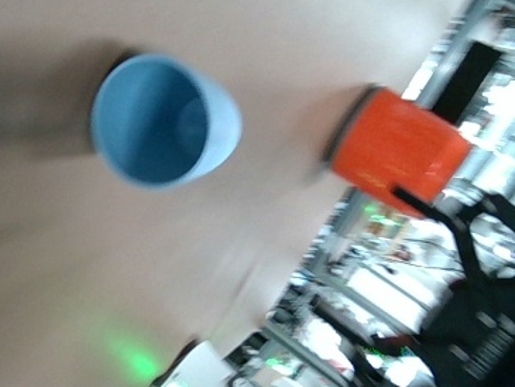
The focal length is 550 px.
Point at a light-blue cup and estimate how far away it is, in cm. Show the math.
Pixel: (165, 122)
Endpoints: (97, 91), (224, 159)
Size in the image = sqrt((224 - 97)^2 + (159 - 91)^2) = 144 px
Real size ≈ 9.0 cm
Depth = focal length * real size / size in the image = 550 * 9.0 / 144 = 34.4 cm
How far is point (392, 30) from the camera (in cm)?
84.6
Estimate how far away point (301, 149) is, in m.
0.81
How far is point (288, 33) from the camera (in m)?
0.52
